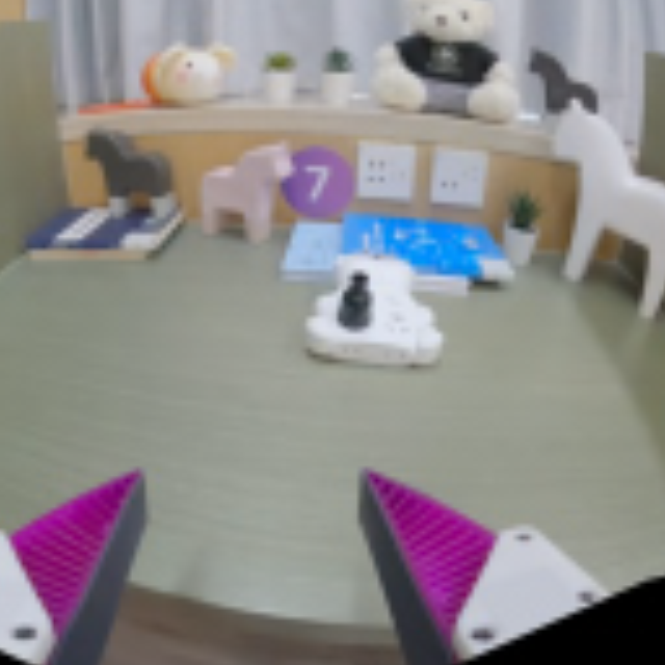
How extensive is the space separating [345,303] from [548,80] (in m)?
0.587

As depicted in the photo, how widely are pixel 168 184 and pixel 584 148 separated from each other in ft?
2.098

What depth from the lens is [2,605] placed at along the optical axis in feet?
0.201

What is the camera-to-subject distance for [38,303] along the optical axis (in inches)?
19.30

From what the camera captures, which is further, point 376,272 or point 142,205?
point 142,205

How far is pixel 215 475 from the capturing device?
31.7 centimetres

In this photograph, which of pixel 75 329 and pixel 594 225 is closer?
pixel 75 329

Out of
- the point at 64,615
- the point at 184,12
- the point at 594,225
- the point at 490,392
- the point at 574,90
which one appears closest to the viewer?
the point at 64,615

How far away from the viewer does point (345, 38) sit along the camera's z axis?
0.872 metres

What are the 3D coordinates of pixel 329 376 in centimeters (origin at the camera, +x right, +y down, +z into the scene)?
(-0.2, 4.1, 42.4)

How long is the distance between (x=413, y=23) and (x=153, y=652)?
1272 mm

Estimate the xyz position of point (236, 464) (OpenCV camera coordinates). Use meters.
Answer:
(-0.069, 0.100, 0.327)

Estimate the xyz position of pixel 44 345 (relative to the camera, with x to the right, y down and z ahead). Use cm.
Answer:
(-30.9, 1.9, 42.2)

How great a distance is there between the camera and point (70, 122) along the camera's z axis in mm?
642

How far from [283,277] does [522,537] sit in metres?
0.504

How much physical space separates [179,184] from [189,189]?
2.0 centimetres

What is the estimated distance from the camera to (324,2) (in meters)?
0.900

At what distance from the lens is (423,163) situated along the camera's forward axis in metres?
0.655

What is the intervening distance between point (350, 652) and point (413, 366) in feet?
2.290

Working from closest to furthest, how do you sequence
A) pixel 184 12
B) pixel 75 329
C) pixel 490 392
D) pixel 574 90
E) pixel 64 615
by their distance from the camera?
pixel 64 615 < pixel 490 392 < pixel 75 329 < pixel 574 90 < pixel 184 12

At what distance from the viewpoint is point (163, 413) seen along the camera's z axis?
0.364 m

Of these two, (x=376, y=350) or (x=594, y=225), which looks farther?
(x=594, y=225)

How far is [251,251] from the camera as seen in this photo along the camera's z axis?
0.640m
